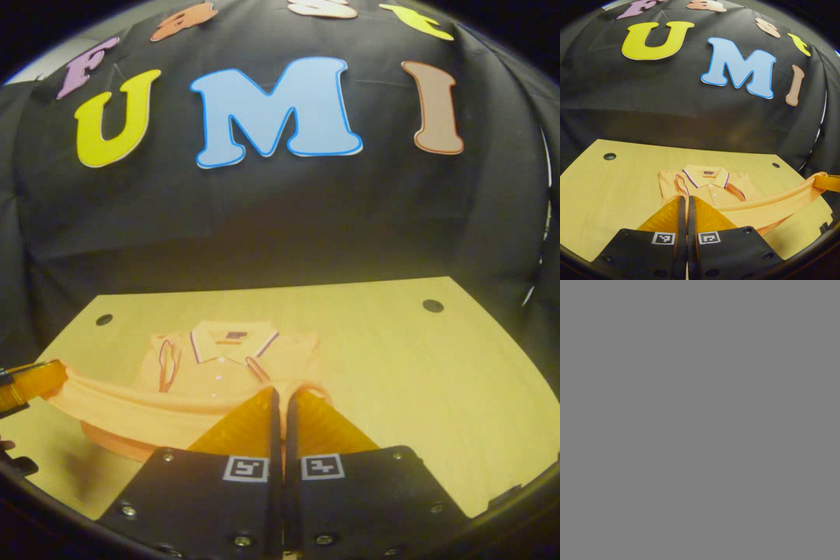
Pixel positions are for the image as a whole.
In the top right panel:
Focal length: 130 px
Estimate the distance that separates the spot at (663, 52) and the orange shirt at (709, 186).
Options: 113.3 cm | 68.3 cm
68.3 cm
Estimate the distance that separates the table at (599, 186) and the spot at (645, 120).
Options: 259.3 cm | 74.8 cm | 139.3 cm | 40.2 cm
40.2 cm
Estimate the distance that separates the spot at (645, 63) and the spot at (627, 97).
Options: 8.9 cm | 20.5 cm | 13.5 cm
20.5 cm
